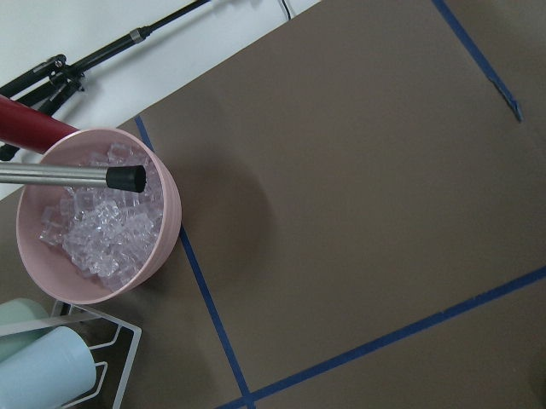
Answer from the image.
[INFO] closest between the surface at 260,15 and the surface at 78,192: The surface at 78,192
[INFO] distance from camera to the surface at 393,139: 45 centimetres
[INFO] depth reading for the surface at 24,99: 69 centimetres
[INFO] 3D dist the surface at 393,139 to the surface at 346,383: 27 centimetres
